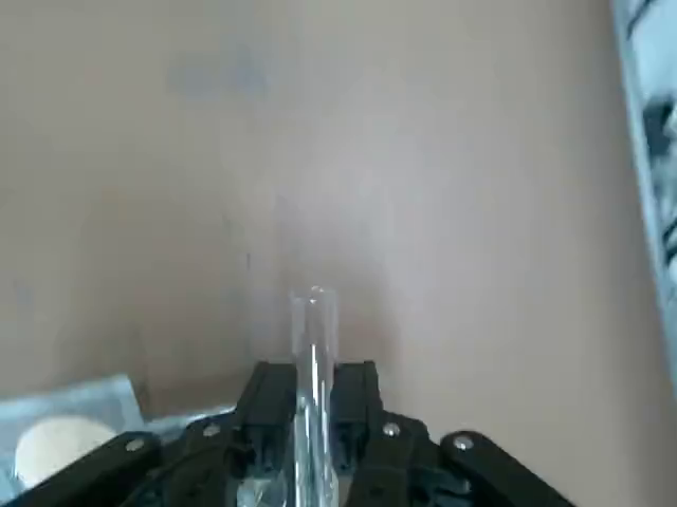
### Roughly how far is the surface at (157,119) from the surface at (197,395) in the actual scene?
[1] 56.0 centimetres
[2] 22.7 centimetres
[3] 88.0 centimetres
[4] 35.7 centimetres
2

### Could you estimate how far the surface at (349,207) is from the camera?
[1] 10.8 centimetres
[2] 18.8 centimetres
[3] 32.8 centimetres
3

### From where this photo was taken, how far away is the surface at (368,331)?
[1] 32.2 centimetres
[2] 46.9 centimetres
1

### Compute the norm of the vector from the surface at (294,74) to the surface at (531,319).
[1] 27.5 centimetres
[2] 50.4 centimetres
1

